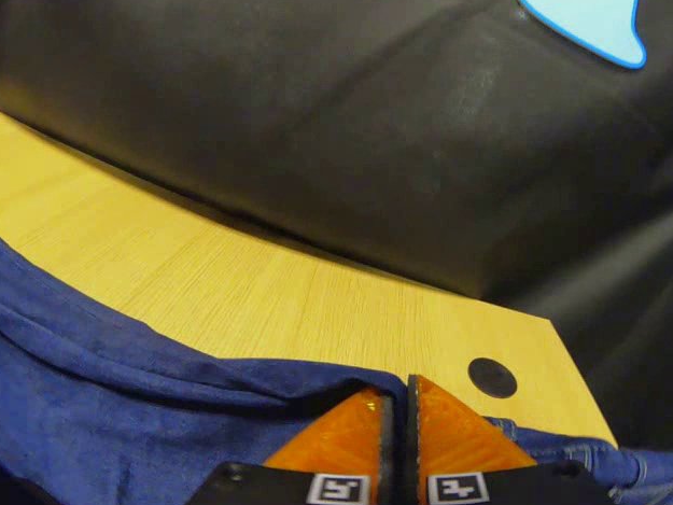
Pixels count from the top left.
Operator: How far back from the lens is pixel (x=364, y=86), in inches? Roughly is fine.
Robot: Its depth is about 11 inches.
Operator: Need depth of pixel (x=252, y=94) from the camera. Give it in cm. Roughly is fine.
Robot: 29 centimeters or so.
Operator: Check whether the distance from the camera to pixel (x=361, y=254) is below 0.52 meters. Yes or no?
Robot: Yes.
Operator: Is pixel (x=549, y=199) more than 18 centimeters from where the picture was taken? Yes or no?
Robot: Yes.
